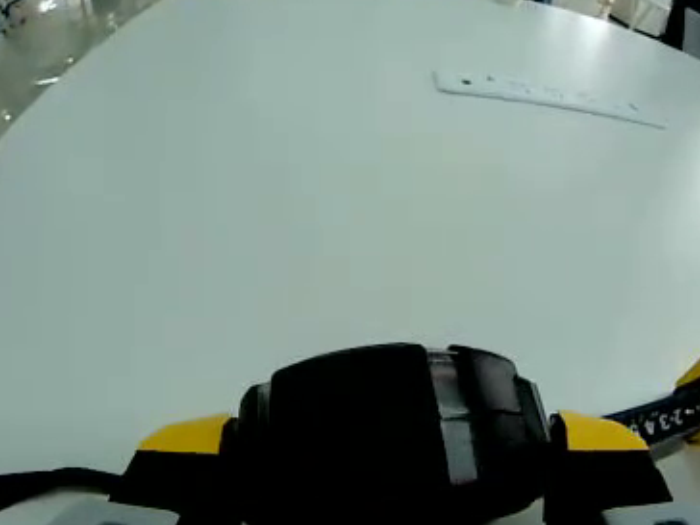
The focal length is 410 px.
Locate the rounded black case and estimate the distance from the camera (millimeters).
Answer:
[385,408], 77 millimeters

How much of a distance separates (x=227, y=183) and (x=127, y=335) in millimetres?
125

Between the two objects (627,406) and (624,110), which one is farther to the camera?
(624,110)

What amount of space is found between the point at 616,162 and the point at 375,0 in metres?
0.53

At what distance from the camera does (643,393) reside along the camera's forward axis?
0.549 ft

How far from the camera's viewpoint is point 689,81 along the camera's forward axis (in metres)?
0.58

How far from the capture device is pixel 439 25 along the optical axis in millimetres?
536

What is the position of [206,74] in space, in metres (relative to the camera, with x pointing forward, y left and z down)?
(0.385, 0.161, -0.198)

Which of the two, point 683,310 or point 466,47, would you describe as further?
point 466,47

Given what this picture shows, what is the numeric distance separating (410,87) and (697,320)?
0.33m

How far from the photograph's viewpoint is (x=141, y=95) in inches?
14.11

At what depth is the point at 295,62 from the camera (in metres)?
0.40

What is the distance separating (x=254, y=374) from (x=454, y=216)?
0.509ft

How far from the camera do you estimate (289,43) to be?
447 millimetres

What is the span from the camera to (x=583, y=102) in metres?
0.39

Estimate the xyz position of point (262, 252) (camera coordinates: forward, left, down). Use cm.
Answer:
(22.7, 5.0, -0.5)

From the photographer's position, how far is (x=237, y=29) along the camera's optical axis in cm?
48.6

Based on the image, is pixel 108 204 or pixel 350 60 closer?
pixel 108 204
